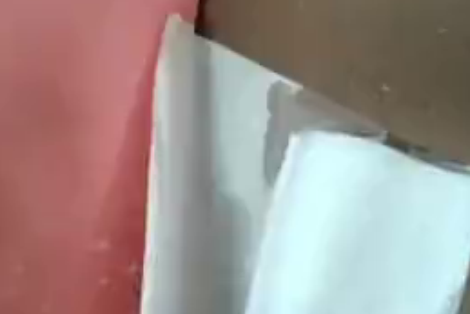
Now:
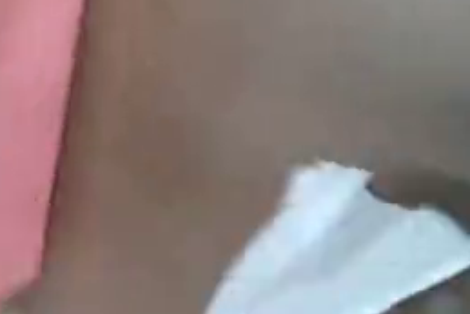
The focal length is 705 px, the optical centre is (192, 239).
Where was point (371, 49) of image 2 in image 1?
out of view
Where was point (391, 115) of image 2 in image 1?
out of view
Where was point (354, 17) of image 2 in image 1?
out of view
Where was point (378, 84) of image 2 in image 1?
out of view
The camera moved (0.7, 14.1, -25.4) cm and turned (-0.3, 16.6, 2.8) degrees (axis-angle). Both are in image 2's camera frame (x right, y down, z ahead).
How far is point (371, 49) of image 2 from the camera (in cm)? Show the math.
Match in image 1: out of view, so can't triangulate
Estimated depth ≈ 35.9 cm
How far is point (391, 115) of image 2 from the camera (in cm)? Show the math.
Match in image 1: out of view, so can't triangulate
Estimated depth ≈ 36.2 cm
